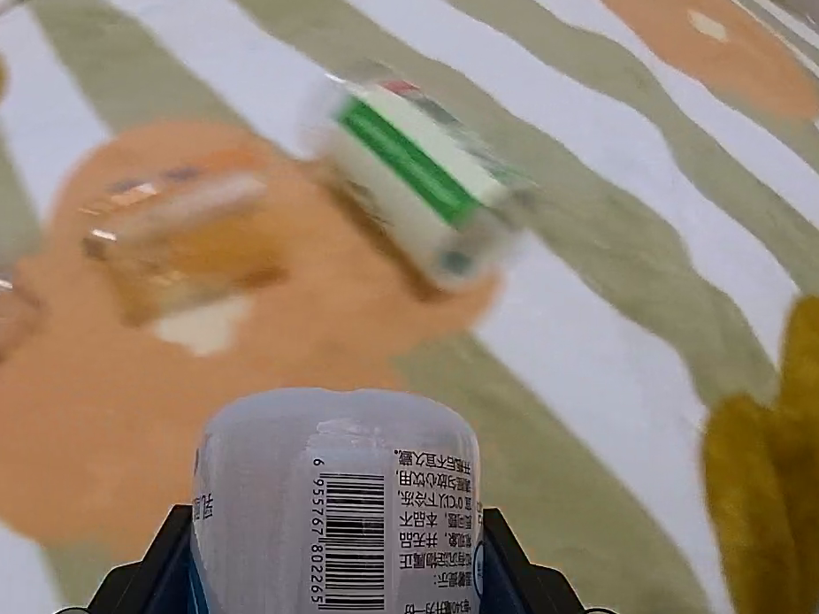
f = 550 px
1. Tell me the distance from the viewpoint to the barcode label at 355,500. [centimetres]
roughly 8.2 centimetres
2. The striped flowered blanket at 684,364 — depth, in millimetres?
roughly 223 millimetres
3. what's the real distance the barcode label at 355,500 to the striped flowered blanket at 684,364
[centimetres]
roughly 21.7 centimetres
